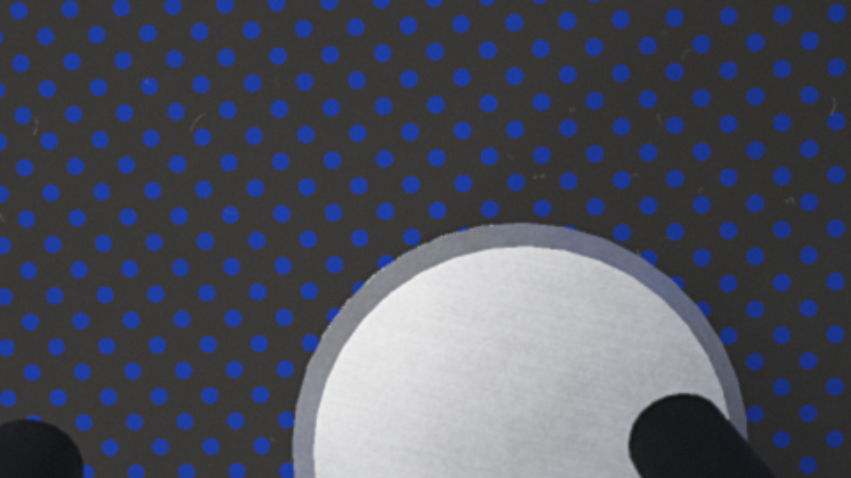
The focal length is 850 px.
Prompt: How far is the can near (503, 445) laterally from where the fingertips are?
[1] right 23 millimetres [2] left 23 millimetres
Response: [1] right 23 millimetres

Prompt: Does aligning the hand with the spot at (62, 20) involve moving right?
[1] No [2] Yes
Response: [1] No

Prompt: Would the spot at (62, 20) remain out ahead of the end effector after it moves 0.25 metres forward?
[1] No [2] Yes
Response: [1] No

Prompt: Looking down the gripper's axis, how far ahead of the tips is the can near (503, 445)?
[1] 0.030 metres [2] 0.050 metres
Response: [1] 0.030 metres

